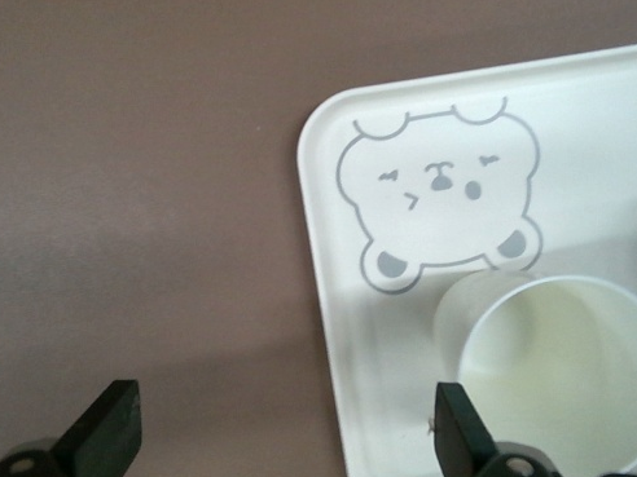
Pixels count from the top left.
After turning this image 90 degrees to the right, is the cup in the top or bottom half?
bottom
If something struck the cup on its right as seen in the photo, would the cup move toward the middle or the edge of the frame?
the middle
